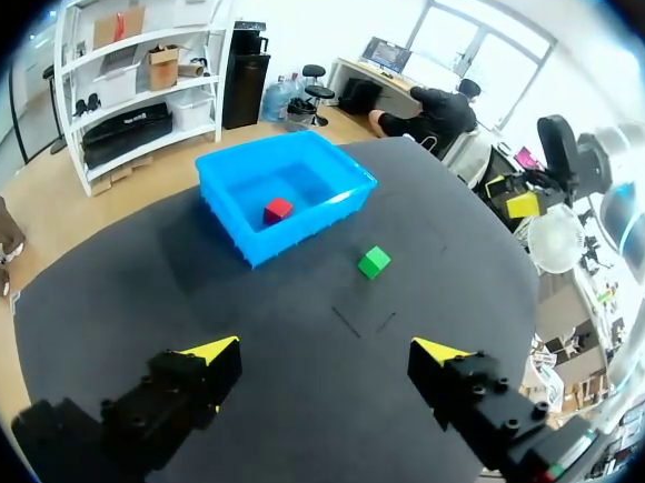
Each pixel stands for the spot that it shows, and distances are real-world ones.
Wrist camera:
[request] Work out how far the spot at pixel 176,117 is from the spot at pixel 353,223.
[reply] 5.5 feet
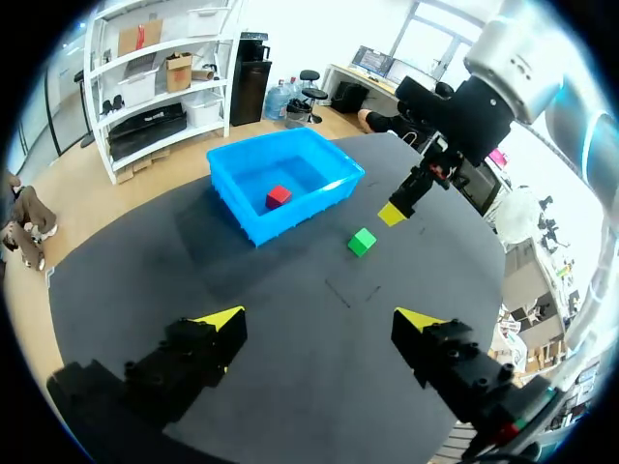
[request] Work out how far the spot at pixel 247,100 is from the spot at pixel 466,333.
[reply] 6.9 feet
